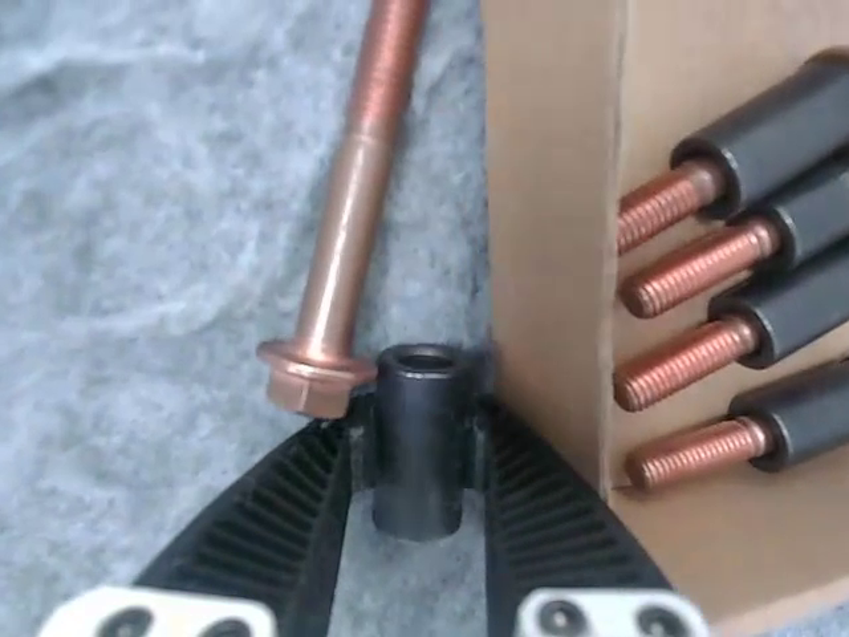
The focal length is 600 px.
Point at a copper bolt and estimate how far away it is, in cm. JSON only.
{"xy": [348, 226], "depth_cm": 10.6}
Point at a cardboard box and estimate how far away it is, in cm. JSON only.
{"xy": [551, 226], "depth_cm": 10.1}
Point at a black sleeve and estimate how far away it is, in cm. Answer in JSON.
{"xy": [422, 465], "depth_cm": 11.5}
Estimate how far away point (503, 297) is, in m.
0.121
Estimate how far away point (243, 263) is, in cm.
11.2
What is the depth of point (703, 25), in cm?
12.9
